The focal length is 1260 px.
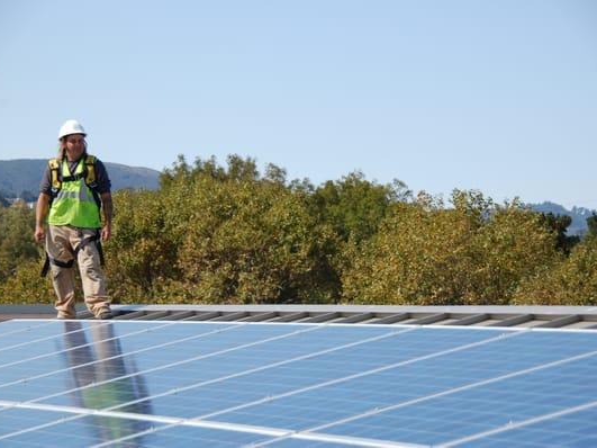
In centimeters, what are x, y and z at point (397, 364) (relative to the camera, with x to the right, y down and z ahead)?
(66, 94, 840)

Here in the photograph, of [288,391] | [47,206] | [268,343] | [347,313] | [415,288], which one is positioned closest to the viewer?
[288,391]

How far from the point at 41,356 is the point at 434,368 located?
445 cm

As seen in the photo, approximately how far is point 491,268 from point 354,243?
38.5 feet

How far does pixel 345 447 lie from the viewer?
637 cm

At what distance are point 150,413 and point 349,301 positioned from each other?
53290 mm

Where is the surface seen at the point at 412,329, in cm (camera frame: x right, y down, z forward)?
(90, 83, 996)

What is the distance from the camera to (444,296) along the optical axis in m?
54.7

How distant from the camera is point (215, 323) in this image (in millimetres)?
11926

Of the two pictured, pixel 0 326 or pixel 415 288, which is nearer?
pixel 0 326

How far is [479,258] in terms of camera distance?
188 feet

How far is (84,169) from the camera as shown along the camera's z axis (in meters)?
14.6

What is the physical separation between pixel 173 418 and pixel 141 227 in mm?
54428

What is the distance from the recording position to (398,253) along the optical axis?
183 feet

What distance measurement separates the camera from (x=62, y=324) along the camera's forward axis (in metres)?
13.6

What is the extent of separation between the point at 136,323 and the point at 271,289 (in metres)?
46.9

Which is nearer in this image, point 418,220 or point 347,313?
point 347,313

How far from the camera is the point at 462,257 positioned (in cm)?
5556

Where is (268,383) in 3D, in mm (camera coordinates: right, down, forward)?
(-202, 1057, 8353)

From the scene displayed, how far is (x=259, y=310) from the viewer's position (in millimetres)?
13752

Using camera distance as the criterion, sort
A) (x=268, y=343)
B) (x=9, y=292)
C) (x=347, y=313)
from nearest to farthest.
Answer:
(x=268, y=343) → (x=347, y=313) → (x=9, y=292)

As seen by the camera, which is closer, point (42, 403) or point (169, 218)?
point (42, 403)

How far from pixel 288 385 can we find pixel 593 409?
7.78 feet
